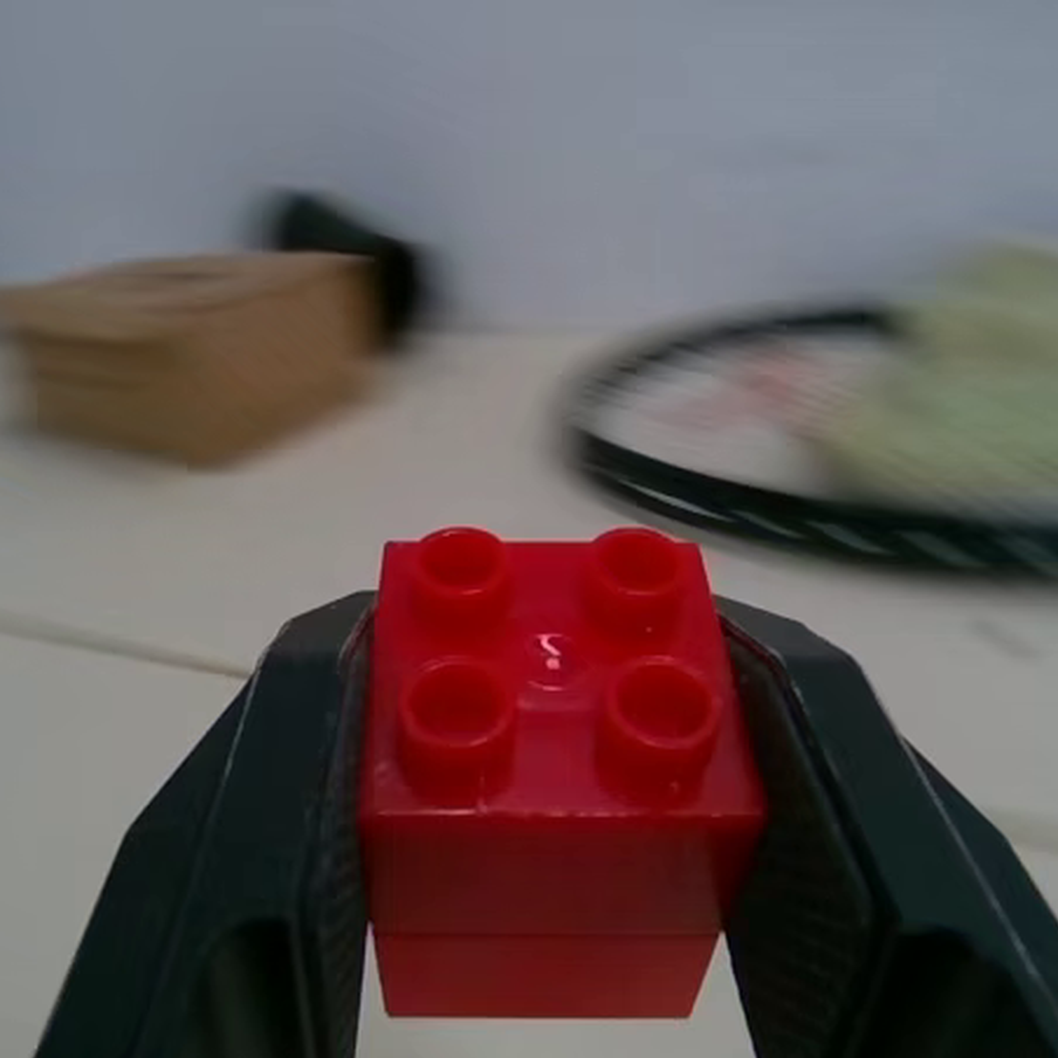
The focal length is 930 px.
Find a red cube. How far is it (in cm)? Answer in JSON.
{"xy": [553, 775], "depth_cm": 7.1}
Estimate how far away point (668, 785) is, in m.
0.069
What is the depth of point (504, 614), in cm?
8.1
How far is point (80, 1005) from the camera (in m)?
0.053
